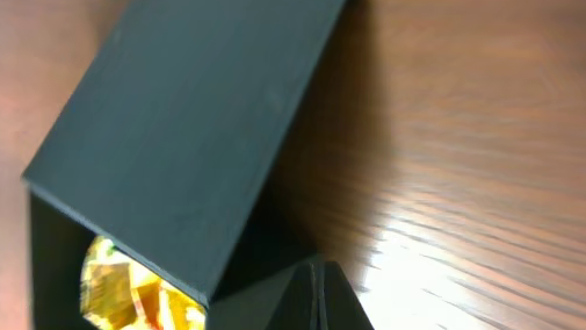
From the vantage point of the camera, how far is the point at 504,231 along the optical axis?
0.16 meters

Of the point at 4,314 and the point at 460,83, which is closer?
the point at 460,83

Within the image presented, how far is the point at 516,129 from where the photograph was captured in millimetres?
149

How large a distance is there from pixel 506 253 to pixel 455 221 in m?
0.02

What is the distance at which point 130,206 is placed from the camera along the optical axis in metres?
0.19

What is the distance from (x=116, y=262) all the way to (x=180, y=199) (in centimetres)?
13.1

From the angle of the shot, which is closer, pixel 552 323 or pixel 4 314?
pixel 552 323

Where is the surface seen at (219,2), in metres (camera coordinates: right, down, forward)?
(-0.044, -0.098, 0.227)

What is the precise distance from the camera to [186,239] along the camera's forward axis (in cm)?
16.6

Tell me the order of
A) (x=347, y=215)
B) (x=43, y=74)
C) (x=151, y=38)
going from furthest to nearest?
1. (x=43, y=74)
2. (x=151, y=38)
3. (x=347, y=215)

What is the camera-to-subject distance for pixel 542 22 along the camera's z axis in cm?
14.0

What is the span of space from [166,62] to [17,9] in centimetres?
37.8

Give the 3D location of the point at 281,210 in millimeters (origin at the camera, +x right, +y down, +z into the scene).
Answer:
(-7, 28, 233)

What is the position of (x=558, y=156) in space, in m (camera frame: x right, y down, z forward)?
(0.104, -0.003, 0.141)

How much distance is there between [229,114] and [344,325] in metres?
0.14

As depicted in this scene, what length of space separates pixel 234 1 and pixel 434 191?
155mm

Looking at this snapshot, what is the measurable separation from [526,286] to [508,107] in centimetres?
7.5

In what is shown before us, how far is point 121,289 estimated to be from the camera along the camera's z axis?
0.893ft

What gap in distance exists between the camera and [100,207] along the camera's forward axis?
0.678 ft

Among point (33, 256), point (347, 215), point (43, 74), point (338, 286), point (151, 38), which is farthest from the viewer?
point (43, 74)

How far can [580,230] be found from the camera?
0.14 meters

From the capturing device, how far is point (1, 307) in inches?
24.04

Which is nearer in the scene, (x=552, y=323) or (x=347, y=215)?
(x=552, y=323)
